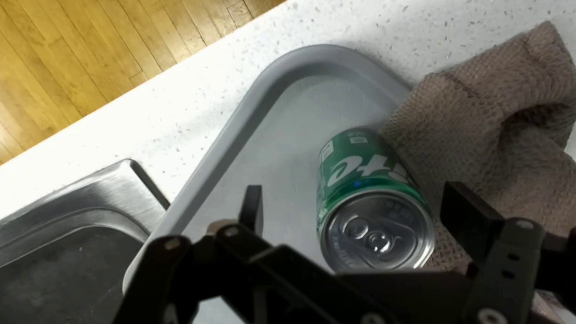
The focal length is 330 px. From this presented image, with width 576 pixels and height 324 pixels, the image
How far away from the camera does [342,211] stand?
0.509ft

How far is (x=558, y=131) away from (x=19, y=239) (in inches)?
16.95

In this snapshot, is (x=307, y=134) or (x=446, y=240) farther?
(x=307, y=134)

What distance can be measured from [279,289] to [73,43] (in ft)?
4.15

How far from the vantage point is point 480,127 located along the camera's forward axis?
0.573 ft

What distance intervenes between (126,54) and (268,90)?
3.390 feet

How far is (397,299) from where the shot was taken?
8.4 cm

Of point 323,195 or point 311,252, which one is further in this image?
point 311,252

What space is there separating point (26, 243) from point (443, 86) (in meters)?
0.38

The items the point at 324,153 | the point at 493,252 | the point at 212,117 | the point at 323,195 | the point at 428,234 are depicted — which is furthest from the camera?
the point at 212,117

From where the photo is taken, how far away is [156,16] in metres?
1.03

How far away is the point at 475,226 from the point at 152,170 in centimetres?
23.3

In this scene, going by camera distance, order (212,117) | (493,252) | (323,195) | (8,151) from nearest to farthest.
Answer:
(493,252), (323,195), (212,117), (8,151)

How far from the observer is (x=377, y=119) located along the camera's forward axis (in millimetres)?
241

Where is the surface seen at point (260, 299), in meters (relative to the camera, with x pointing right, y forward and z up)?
(-0.008, 0.094, -0.039)

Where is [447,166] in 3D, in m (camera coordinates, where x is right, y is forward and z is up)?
(0.095, 0.199, -0.003)

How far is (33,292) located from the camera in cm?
39.6

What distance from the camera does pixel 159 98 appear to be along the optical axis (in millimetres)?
251

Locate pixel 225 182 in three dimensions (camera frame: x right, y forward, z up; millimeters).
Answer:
(-50, 268, -16)

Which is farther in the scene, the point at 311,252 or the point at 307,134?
the point at 311,252

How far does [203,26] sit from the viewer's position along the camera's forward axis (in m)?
1.03

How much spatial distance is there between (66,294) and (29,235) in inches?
4.78

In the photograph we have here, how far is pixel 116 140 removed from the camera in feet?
0.87
